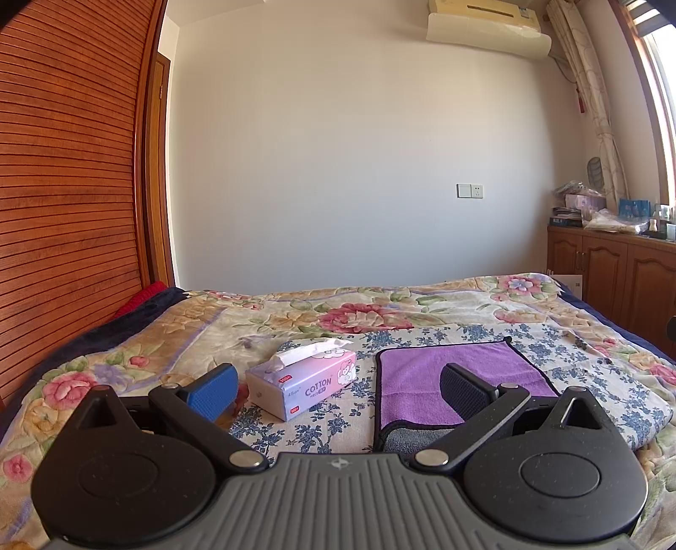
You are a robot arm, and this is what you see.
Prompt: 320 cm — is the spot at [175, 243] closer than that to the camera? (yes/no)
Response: yes

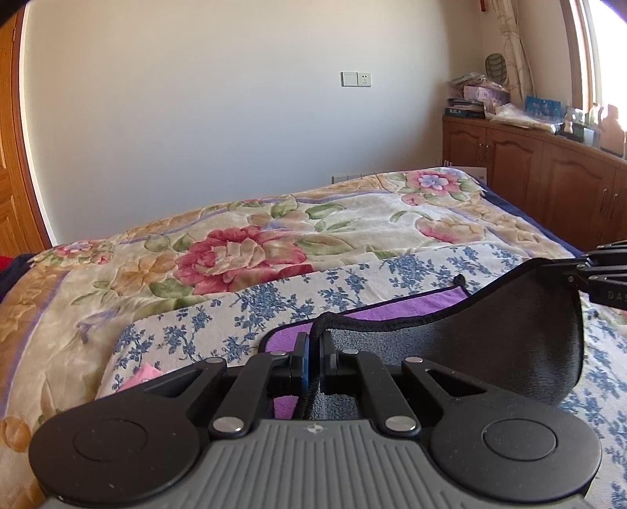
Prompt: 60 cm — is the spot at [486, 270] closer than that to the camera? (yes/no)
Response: yes

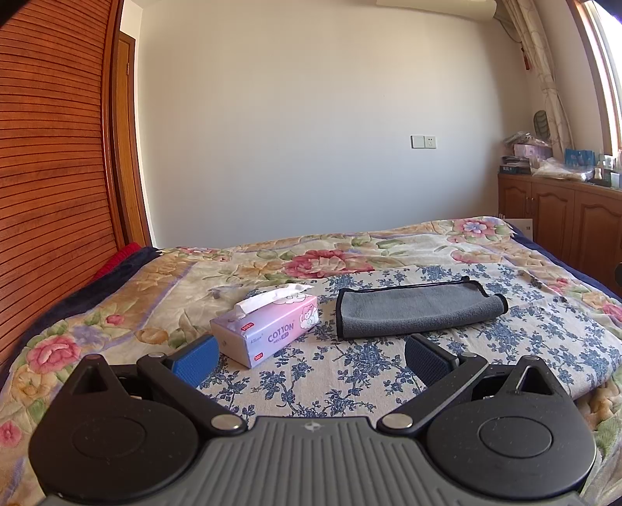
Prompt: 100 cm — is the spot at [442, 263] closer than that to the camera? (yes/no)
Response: yes

